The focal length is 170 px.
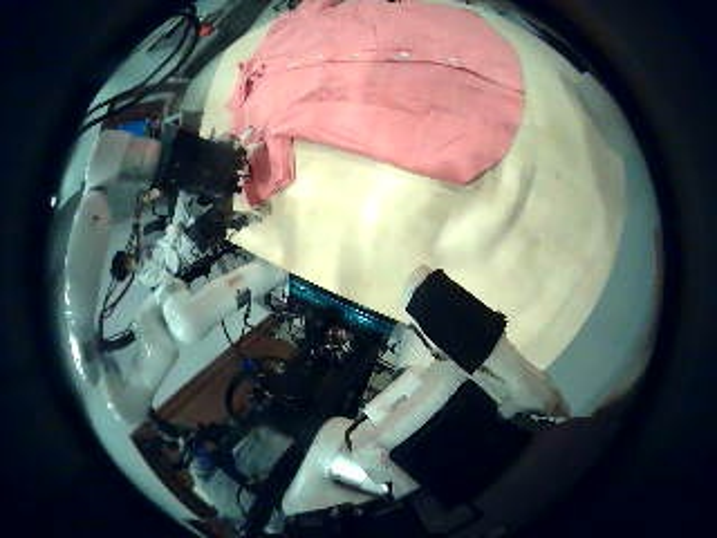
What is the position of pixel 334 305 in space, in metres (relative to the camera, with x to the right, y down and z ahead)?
(-0.049, 0.113, 0.448)

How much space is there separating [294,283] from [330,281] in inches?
6.80

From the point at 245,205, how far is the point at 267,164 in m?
0.140

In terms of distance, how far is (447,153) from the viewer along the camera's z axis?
7.18 inches

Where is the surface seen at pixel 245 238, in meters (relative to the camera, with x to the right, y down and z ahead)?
(-0.306, -0.073, 0.427)

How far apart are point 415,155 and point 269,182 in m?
0.287

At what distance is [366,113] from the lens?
0.673 feet

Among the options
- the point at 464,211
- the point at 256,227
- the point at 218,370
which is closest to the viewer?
the point at 464,211

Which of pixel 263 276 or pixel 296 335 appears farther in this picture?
pixel 296 335

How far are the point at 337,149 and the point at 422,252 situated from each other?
22.1 cm

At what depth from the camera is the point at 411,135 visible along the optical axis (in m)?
0.197

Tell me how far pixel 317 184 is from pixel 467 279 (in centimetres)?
30.5

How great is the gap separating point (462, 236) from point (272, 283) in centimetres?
45.3

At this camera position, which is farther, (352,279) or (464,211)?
(352,279)

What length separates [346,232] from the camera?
300 millimetres

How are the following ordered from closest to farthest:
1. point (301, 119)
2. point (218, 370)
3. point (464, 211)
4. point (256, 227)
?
1. point (464, 211)
2. point (301, 119)
3. point (256, 227)
4. point (218, 370)

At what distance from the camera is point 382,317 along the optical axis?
1.324 ft

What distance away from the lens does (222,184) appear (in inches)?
8.60

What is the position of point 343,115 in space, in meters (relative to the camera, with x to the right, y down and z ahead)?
(-0.015, -0.243, 0.218)

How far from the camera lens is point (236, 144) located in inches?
8.82

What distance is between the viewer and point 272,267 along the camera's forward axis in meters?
0.439

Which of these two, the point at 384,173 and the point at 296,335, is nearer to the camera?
the point at 384,173

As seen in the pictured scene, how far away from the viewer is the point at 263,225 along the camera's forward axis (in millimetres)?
378
